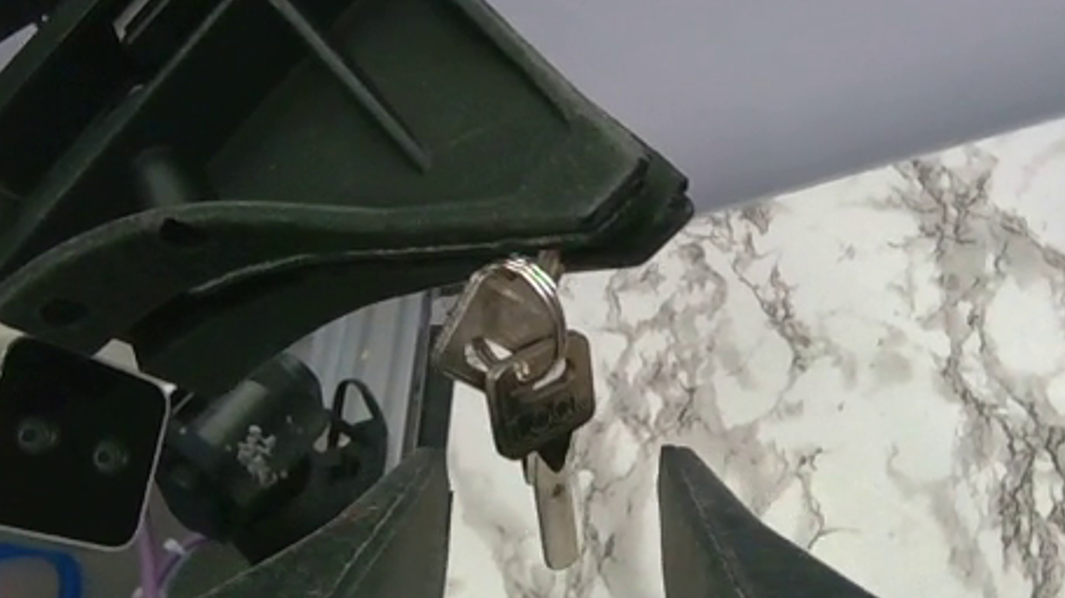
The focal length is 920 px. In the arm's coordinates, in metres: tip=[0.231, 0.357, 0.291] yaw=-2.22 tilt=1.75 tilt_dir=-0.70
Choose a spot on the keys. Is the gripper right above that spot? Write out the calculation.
Keys: pixel (514, 367)
Where the gripper would land: (552, 469)
Gap right in the picture ≈ 0.003 m
Gap up in the picture ≈ -0.005 m (measured in the arm's xy plane; from this camera angle, the point appears above the landing spot)
Picture right, in the arm's axes = (cos(yaw), sin(yaw)) = (cos(-2.22), sin(-2.22)) = (-0.605, -0.797)
Picture up, in the arm's axes = (-sin(yaw), cos(yaw)) = (0.797, -0.605)
Move = gap right × picture right + gap up × picture up = 0.003 × (-0.605, -0.797) + (-0.005) × (0.797, -0.605) = (-0.006, 0.001) m
Target = tip + move = (0.231, 0.357) + (-0.006, 0.001) = (0.225, 0.358) m
Distance to move = √((-0.006)² + 0.001²) = 0.006 m
Lined up (within 0.02 m)? 0.006 < 0.02, so yes
